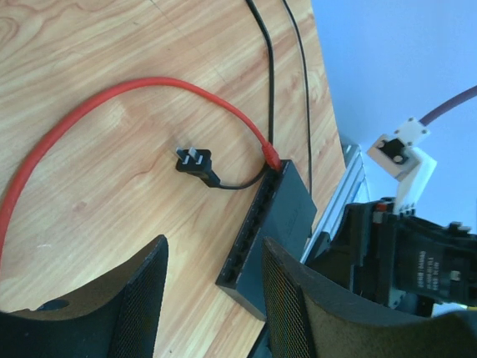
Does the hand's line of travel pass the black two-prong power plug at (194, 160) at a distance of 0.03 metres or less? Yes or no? No
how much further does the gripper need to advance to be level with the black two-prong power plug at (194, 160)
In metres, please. 0.11 metres
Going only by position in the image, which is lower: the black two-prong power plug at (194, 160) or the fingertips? The fingertips
